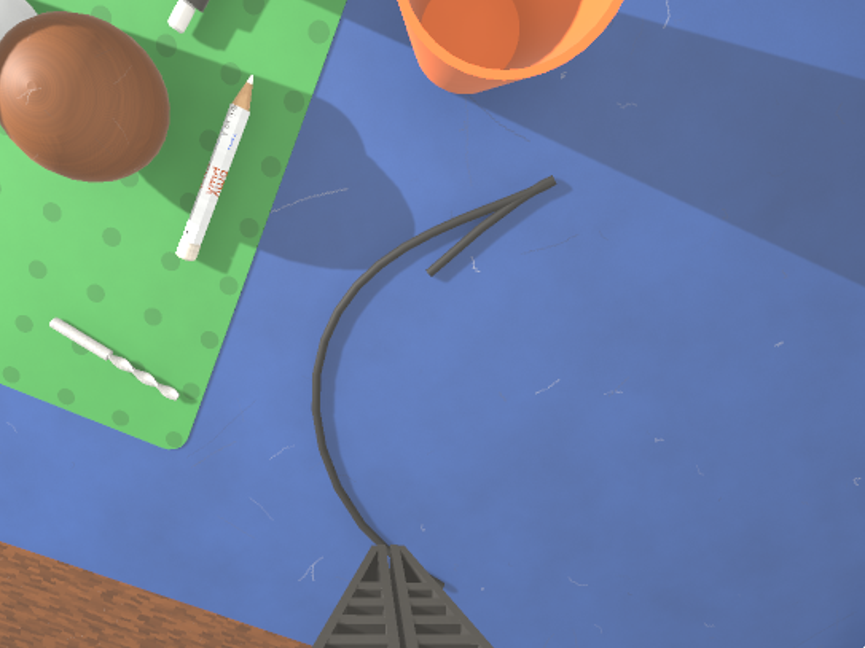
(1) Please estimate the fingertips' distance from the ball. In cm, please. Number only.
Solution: 20.2
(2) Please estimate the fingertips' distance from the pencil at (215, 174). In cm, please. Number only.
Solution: 20.8
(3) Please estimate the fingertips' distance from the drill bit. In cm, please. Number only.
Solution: 23.2
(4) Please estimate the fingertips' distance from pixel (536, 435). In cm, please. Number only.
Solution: 20.2
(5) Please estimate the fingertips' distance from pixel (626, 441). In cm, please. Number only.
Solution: 23.0
